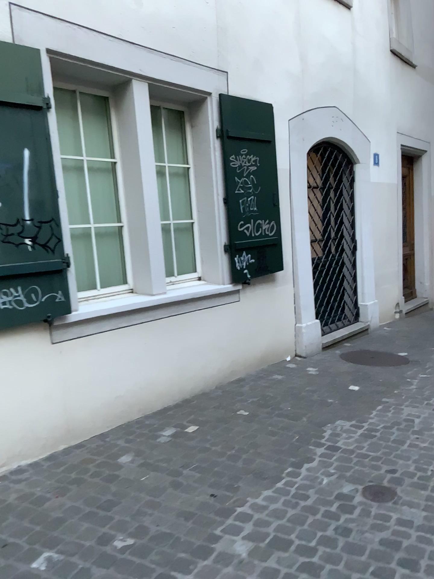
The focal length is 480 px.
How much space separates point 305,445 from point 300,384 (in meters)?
1.28

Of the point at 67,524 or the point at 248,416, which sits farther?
the point at 248,416

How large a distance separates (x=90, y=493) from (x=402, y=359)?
138 inches

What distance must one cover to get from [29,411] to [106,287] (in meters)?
1.20

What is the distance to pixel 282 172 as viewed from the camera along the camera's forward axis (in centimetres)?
497

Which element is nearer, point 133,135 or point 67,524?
point 67,524

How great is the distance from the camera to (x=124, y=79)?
3.67 metres

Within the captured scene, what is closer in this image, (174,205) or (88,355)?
(88,355)

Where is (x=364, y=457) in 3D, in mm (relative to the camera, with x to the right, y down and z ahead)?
(878, 1030, 2859)

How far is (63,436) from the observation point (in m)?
3.18

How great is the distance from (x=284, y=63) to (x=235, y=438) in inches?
148

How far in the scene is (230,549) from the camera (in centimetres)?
207

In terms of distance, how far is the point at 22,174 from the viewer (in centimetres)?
288

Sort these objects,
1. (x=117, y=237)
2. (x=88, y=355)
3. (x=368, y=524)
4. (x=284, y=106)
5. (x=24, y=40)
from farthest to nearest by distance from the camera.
(x=284, y=106) → (x=117, y=237) → (x=88, y=355) → (x=24, y=40) → (x=368, y=524)

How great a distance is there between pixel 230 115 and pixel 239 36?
79 cm

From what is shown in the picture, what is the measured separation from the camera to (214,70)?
4.24 metres

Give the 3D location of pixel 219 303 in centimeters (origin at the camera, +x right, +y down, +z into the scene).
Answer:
(3, 18, 438)

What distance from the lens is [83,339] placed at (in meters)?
3.31

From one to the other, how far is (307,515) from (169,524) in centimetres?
66

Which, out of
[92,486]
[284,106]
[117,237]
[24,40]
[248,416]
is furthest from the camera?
[284,106]

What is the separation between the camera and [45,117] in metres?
3.00

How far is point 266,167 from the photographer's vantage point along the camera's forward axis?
4734mm

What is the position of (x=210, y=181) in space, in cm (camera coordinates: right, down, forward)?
(-5, -92, 434)
